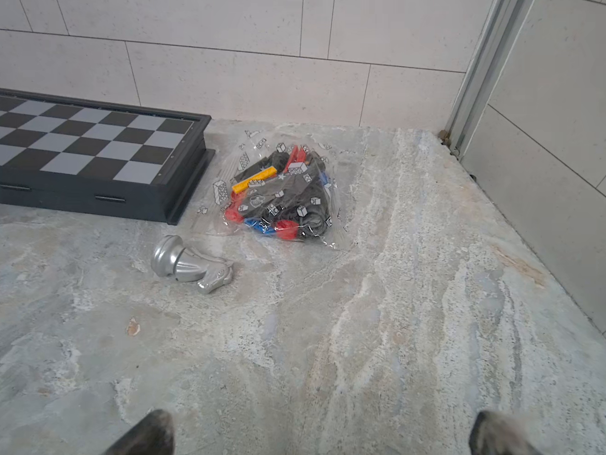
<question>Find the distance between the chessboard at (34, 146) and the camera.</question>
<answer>roughly 27.5 cm</answer>
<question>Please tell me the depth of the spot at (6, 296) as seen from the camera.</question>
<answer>roughly 21.1 cm</answer>
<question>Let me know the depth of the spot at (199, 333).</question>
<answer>roughly 20.1 cm</answer>
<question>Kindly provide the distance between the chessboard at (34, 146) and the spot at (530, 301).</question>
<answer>roughly 43.1 cm</answer>
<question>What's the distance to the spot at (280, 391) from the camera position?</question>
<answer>roughly 17.7 cm</answer>
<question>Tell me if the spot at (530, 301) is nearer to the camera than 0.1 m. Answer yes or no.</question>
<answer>no</answer>
